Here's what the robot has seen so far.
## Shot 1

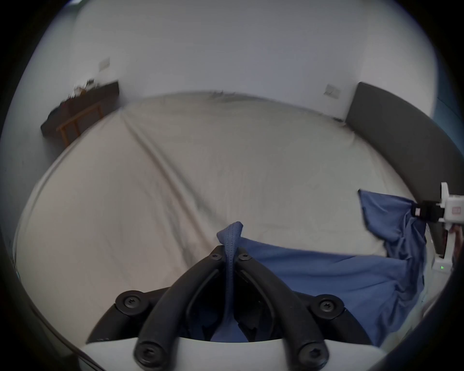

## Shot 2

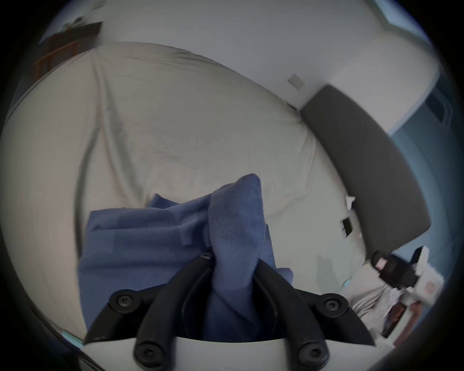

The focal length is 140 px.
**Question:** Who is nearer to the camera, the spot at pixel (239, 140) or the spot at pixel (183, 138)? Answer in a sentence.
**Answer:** The spot at pixel (183, 138) is closer.

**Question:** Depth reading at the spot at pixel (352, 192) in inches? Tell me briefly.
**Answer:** 26.4 in.

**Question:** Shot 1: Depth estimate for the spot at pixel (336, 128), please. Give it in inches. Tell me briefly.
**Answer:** Maybe 28.0 in.

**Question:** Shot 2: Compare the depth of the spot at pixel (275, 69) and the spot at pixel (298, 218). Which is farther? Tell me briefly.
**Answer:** The spot at pixel (275, 69), by depth.

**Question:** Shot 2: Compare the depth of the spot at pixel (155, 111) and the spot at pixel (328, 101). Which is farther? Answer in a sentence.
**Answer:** That would be the spot at pixel (328, 101).

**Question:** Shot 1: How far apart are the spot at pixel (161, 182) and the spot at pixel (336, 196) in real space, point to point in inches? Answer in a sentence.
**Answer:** I get 14.8 in.

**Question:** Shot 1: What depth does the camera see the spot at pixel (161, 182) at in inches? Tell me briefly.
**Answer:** Maybe 9.5 in.

